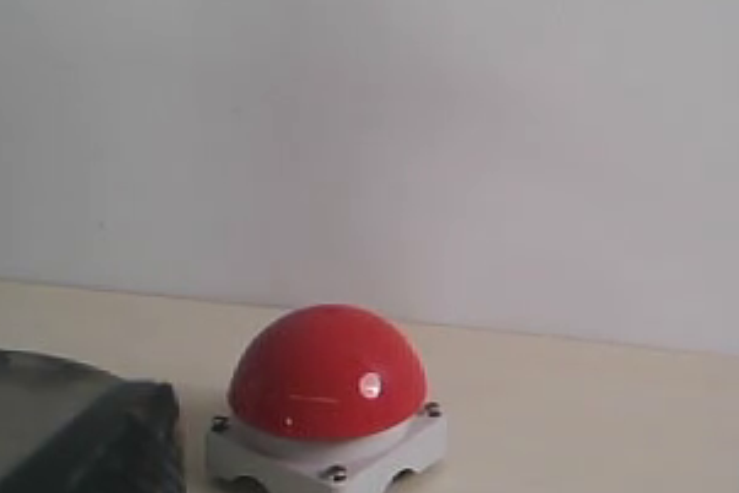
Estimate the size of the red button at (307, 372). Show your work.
Physical size ~ 8.5 cm
Edge pixels: (234, 372), (423, 372)
Apparent size = 423 - 234 = 189 px
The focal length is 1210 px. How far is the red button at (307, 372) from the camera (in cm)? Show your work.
Depth = focal length * physical size / apparent size = 1210 * 8.5 / 189 = 54.4 cm
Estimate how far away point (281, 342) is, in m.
0.543
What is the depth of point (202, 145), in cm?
72.4
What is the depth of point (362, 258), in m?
0.726
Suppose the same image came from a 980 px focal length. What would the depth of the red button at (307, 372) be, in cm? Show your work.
Depth = focal length * physical size / apparent size = 980 * 8.5 / 189 = 44.1 cm
